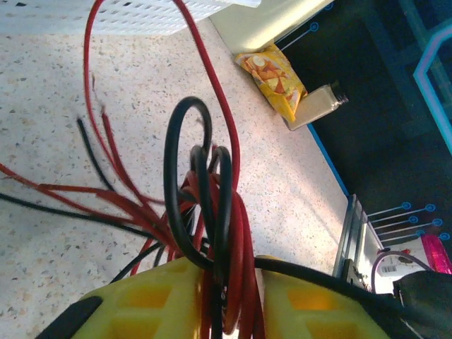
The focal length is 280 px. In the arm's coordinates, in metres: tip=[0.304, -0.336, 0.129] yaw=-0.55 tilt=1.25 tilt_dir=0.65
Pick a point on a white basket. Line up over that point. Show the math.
White basket: pixel (24, 17)
Where the gripper would land: (84, 304)
Error right in the image ≈ -0.095 m
Error up in the image ≈ 0.140 m
Image right, in the arm's axes = (cos(yaw), sin(yaw)) = (cos(-0.55), sin(-0.55)) = (0.853, -0.523)
Image up, in the arm's axes = (-sin(yaw), cos(yaw)) = (0.523, 0.853)
Move = error right × image right + error up × image up = -0.095 × (0.853, -0.523) + 0.140 × (0.523, 0.853) = (-0.008, 0.169) m
Goal = tip + move = (0.304, -0.336) + (-0.008, 0.169) = (0.296, -0.167) m
Length of the move = √((-0.008)² + 0.169²) = 0.169 m
Lined up already (within 0.02 m)? 0.169 ≥ 0.02, so no
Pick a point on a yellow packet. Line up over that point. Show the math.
Yellow packet: pixel (269, 66)
Where the gripper would land: (84, 304)
Error right in the image ≈ 0.159 m
Error up in the image ≈ 0.352 m
Image right, in the arm's axes = (cos(yaw), sin(yaw)) = (cos(-0.55), sin(-0.55)) = (0.853, -0.523)
Image up, in the arm's axes = (-sin(yaw), cos(yaw)) = (0.523, 0.853)
Move = error right × image right + error up × image up = 0.159 × (0.853, -0.523) + 0.352 × (0.523, 0.853) = (0.320, 0.217) m
Goal = tip + move = (0.304, -0.336) + (0.320, 0.217) = (0.624, -0.119) m
Length of the move = √(0.320² + 0.217²) = 0.387 m
Lined up already (within 0.02 m)? 0.387 ≥ 0.02, so no
